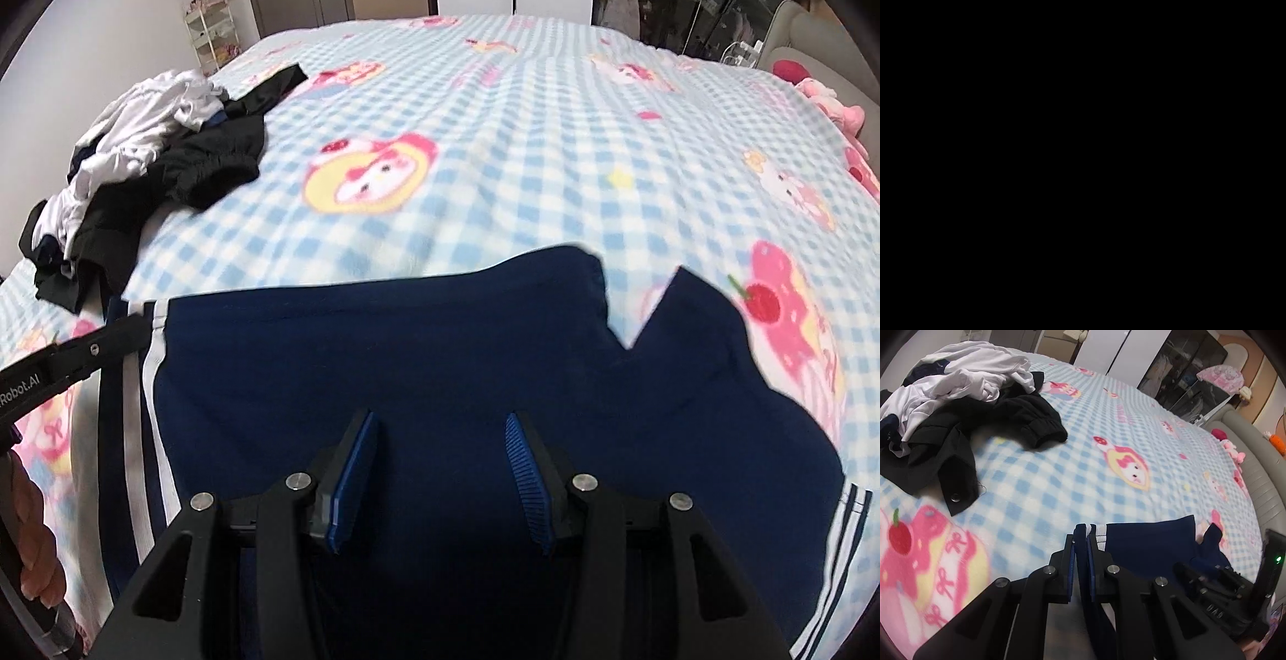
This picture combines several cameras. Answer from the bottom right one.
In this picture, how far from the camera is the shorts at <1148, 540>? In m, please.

0.175 metres

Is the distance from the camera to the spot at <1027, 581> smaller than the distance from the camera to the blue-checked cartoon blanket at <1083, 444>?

Yes

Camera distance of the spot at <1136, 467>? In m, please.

0.264 metres

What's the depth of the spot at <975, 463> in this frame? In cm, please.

16.1 centimetres

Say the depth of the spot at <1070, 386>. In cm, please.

45.4 centimetres

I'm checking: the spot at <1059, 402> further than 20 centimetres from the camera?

Yes

